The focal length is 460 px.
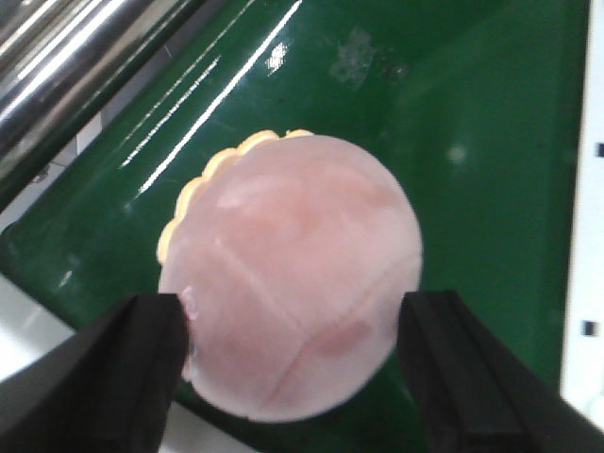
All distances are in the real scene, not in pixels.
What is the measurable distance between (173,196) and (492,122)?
0.569 feet

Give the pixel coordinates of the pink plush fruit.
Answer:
(293,284)

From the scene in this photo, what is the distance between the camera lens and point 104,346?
0.09 metres

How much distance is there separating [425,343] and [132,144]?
0.597ft

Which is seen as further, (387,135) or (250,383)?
(387,135)

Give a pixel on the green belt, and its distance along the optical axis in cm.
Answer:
[472,142], 25.3 cm

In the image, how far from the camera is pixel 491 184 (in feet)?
0.82

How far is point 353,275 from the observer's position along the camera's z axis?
112 millimetres

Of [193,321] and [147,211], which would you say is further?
[147,211]

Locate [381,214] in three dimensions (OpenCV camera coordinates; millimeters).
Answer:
(24, 2, 121)

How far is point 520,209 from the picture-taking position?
0.25m

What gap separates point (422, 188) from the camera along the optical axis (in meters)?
0.24

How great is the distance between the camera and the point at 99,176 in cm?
22.8

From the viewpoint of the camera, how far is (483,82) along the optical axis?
25.8cm

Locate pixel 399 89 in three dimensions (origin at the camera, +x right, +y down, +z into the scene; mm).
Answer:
(59, -63, 252)

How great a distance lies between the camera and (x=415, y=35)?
25.3 centimetres

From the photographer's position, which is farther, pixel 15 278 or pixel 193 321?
pixel 15 278

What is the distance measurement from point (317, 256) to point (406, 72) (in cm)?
17.4

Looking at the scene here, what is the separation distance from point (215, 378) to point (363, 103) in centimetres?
17.7
